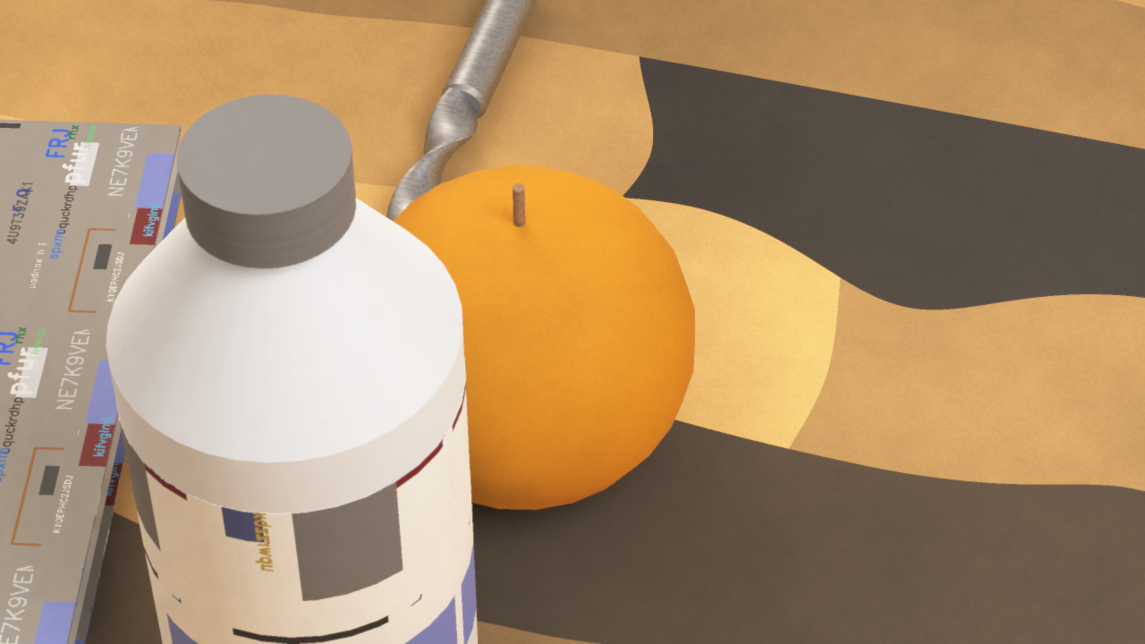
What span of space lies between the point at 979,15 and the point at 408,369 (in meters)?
0.28

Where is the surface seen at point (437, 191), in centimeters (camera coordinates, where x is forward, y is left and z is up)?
(56.2, 2.9, 2.8)

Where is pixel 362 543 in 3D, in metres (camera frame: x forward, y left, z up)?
(0.485, 0.038, -0.041)

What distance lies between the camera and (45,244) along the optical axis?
0.62 metres

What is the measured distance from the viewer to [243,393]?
18.15 inches

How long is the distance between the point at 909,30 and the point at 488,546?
0.661ft

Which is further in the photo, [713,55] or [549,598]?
[713,55]

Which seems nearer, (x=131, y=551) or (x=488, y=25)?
(x=131, y=551)

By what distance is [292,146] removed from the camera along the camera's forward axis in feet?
1.49

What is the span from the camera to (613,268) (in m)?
0.54

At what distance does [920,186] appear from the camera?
653mm

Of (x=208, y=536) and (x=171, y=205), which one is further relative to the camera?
(x=171, y=205)

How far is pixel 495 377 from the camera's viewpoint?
0.54m

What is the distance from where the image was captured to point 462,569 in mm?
522

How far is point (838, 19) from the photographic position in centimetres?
69.6

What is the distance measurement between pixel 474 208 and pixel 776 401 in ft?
0.31

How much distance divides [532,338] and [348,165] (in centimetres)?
9.4

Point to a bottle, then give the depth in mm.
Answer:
[294, 400], 461 mm
